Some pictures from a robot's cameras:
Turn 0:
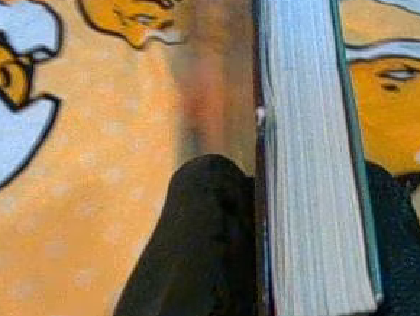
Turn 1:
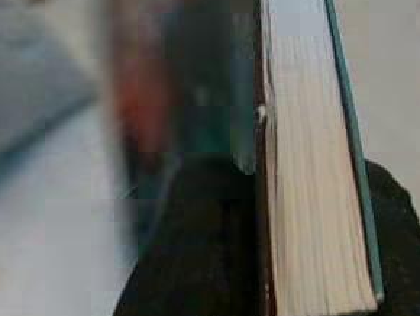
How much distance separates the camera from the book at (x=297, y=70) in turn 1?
Roughly 71mm
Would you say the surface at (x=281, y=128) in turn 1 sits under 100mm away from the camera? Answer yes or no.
Yes
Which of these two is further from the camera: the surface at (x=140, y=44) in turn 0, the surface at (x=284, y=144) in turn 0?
The surface at (x=140, y=44) in turn 0
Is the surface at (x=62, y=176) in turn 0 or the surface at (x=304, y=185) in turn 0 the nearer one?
The surface at (x=304, y=185) in turn 0
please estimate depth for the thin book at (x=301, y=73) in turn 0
Roughly 74mm
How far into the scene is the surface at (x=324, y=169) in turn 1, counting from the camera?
Roughly 65mm
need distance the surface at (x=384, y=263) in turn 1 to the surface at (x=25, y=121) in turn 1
Roughly 358mm
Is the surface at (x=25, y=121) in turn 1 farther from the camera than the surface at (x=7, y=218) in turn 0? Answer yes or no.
Yes
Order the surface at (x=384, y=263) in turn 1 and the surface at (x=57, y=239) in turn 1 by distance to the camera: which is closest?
The surface at (x=384, y=263) in turn 1
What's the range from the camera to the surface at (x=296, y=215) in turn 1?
Roughly 63mm
